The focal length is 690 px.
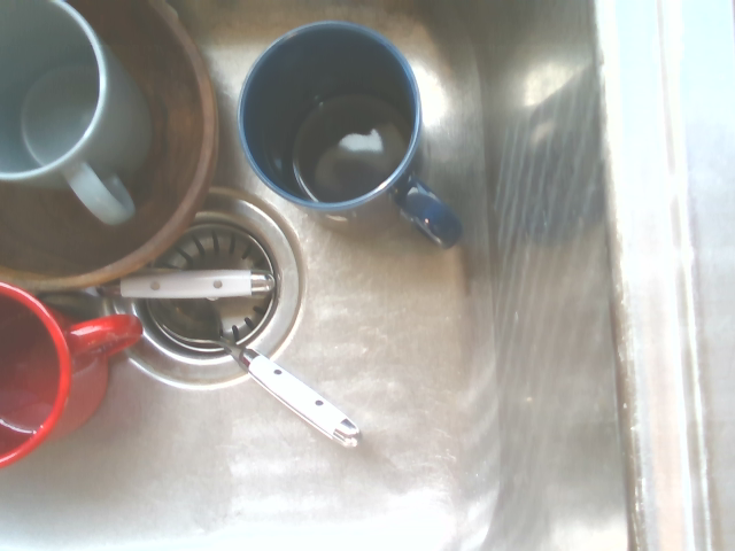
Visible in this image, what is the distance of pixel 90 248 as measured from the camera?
1.414 feet

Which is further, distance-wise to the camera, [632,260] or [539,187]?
[539,187]

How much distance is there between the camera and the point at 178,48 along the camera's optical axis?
1.324 feet

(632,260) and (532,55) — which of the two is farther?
(532,55)

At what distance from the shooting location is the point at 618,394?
0.736 ft

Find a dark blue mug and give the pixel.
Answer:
(332,116)

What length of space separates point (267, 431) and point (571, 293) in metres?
0.229

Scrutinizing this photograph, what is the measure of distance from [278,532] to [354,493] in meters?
0.051

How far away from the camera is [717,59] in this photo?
0.691 feet

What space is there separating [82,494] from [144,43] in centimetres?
28.0

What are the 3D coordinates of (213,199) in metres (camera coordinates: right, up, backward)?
(-0.098, 0.044, -0.437)

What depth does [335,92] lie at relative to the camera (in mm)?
411

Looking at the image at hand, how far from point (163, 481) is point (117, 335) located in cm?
10.0

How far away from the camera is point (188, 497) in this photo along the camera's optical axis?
16.86 inches

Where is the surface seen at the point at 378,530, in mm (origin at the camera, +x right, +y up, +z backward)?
(6, -157, -420)

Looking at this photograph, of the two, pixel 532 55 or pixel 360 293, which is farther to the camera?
pixel 360 293

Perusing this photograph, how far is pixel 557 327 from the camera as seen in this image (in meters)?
0.293

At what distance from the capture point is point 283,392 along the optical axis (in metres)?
0.427

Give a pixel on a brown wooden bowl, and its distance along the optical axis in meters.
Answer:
(172, 172), 0.434 meters
